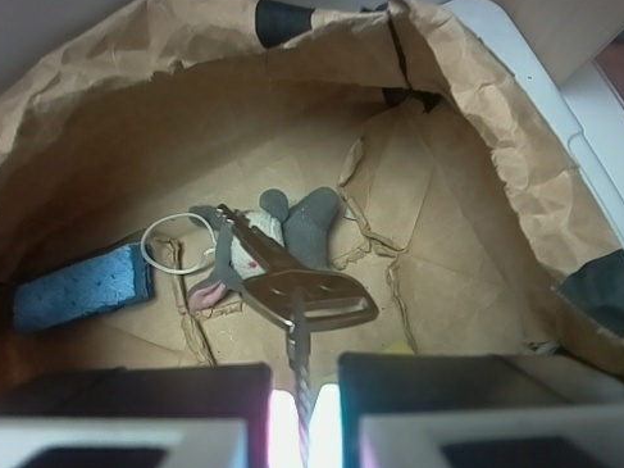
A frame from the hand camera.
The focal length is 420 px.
(1) Please estimate how far the spot at (262, 319) lies from the plush mouse seen at (303, 222).
Solution: 2.3 inches
(2) Q: distance between the spot at (260, 158) and the spot at (547, 69)?
Solution: 6.8 inches
(3) How far away from the viewer does the plush mouse seen at (303, 222) sit?
Solution: 8.1 inches
(4) Could you work out the distance between the spot at (105, 133) and the spot at (74, 244)?
Solution: 2.7 inches
(5) Compare the depth of the spot at (237, 127) and the spot at (105, 133). Which is farther?
Solution: the spot at (237, 127)
